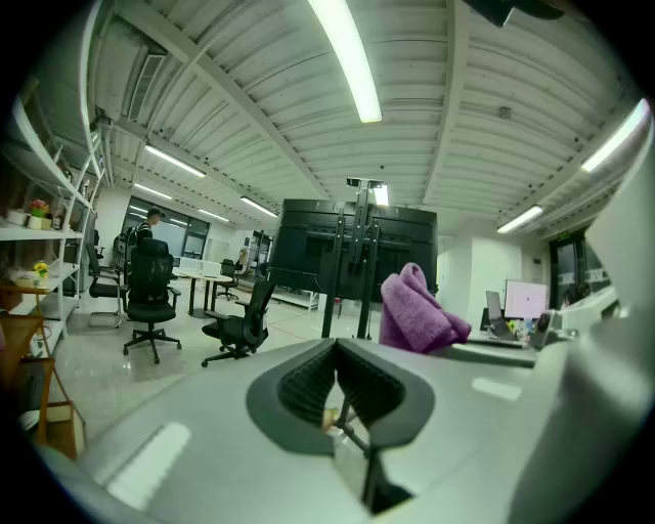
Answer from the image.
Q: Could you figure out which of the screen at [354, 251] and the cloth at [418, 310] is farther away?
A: screen
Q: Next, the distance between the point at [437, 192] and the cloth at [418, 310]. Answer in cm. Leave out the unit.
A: 325.5
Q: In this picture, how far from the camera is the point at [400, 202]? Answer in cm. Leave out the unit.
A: 305.5
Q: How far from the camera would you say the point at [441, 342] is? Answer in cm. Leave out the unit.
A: 9.4
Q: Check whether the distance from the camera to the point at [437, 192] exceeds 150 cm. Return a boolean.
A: True
